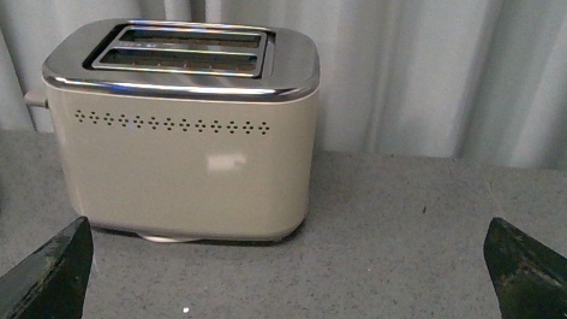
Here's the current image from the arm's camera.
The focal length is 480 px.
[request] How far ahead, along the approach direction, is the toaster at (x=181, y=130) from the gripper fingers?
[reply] Around 10.7 inches forward.
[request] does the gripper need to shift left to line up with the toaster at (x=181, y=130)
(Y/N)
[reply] Y
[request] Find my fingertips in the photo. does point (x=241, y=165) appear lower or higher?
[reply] In the photo, point (x=241, y=165) appears higher than the fingertips.
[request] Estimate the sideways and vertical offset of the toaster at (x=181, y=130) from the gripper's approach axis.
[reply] Move the gripper 2.3 inches left and 5.5 inches down.
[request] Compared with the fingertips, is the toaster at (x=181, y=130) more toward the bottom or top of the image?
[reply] The toaster at (x=181, y=130) is closer to the top edge than the fingertips.
